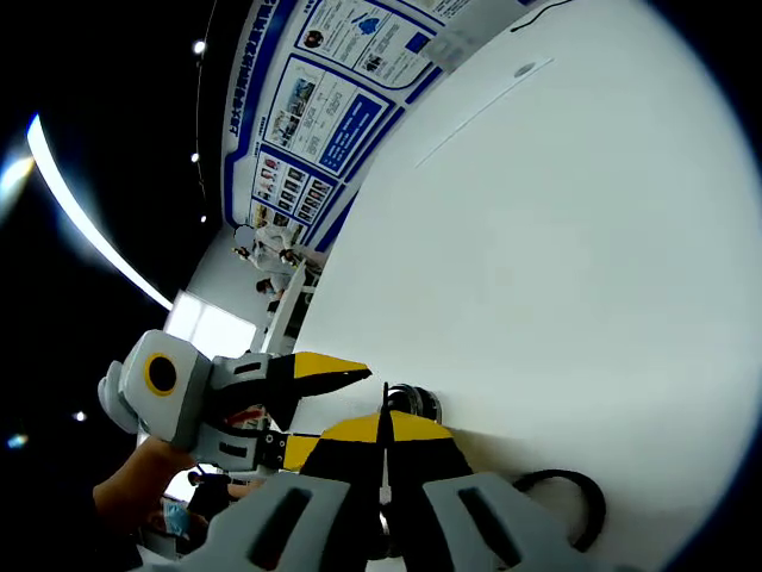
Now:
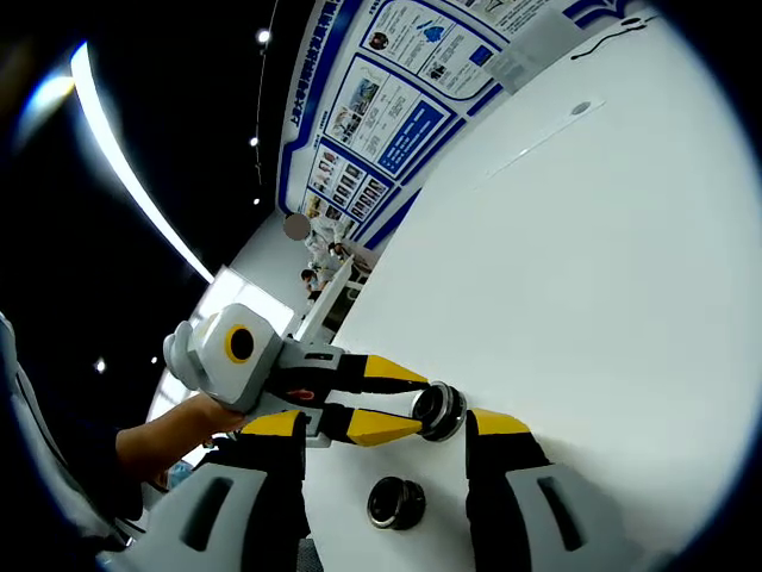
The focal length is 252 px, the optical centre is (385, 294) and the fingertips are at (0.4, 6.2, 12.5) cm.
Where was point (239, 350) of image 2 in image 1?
[161, 381]
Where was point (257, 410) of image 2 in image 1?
[198, 445]
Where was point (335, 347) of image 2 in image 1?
[263, 354]
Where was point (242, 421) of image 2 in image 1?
[190, 457]
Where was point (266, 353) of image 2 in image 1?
[193, 378]
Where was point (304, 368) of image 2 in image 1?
[236, 385]
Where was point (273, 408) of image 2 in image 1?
[212, 439]
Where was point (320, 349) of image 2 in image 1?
[249, 360]
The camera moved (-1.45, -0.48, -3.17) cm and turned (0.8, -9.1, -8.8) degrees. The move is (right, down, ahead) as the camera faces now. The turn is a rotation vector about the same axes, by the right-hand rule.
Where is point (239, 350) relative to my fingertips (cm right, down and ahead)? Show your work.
Same point in image 1: (161, 381)
Lens distortion: too large to triangulate
Estimated depth ≈ 15.6 cm
Right of the camera ≈ -10.5 cm
Down from the camera ≈ 4.0 cm
From the fingertips = (right, down, depth) − fingertips = (-10.5, 4.0, 15.6) − (0.4, 6.2, 12.5) = (-10.9, -2.2, 3.1) cm
If I closed now, would that point be between the fingertips? no
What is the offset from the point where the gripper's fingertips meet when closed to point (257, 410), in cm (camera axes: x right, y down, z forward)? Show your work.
Same point in image 1: (198, 445)
Lens distortion: too large to triangulate
Estimated depth ≈ 16.1 cm
Right of the camera ≈ -9.8 cm
Down from the camera ≈ 8.9 cm
From the fingertips = (right, down, depth) − fingertips = (-9.8, 8.9, 16.1) − (0.4, 6.2, 12.5) = (-10.2, 2.7, 3.6) cm
If I closed now, would that point be between the fingertips? no
